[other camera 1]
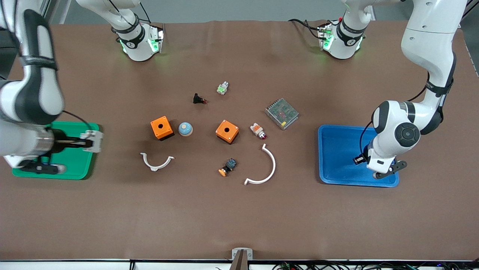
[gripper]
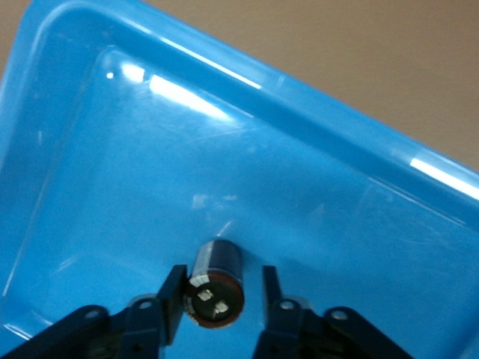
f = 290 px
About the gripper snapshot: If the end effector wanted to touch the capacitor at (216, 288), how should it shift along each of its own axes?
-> left: 0.001 m, up: 0.016 m, back: 0.028 m
